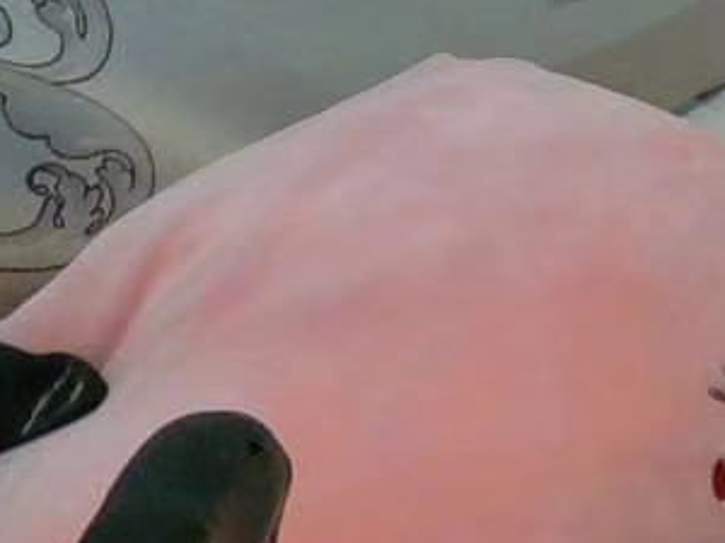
the spot at pixel (102,73) depth (from camera) ... 0.407 m
depth to the spot at pixel (407,266) ... 0.266 m
shallower of the spot at pixel (8,483) and the spot at pixel (245,319) ... the spot at pixel (8,483)
extra depth of the spot at pixel (453,312) over the spot at pixel (467,493) ... 0.040 m
point-to-point distance the spot at pixel (453,312)–the spot at pixel (407,266) ... 0.022 m
the spot at pixel (593,505) z distance from camera ... 0.215 m
Euclidean the spot at pixel (245,319)–the spot at pixel (8,483) ... 0.073 m
